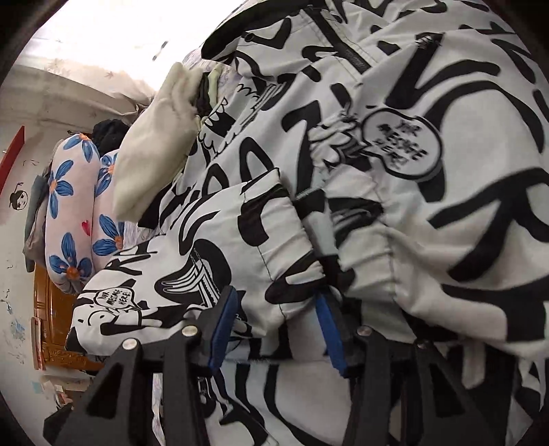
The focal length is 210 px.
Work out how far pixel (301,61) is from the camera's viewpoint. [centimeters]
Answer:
14.9 centimeters
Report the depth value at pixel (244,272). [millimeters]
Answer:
127 millimeters
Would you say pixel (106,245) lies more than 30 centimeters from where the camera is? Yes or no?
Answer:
Yes
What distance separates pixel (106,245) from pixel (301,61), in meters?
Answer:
0.754 meters
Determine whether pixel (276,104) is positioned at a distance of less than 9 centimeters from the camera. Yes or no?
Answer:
No
